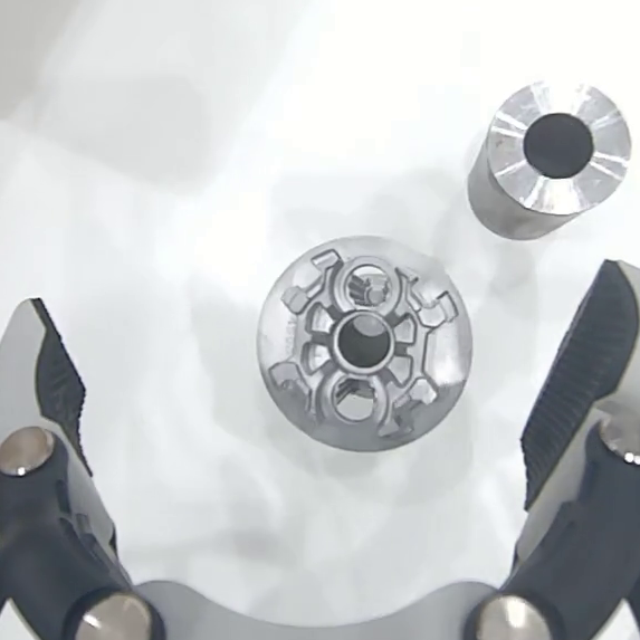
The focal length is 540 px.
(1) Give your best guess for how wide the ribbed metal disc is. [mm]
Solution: I'd estimate 58 millimeters.
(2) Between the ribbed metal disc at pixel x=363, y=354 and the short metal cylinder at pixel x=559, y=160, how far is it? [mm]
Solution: Somewhere around 74 millimeters.
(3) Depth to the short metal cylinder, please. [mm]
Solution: That's 144 millimeters.
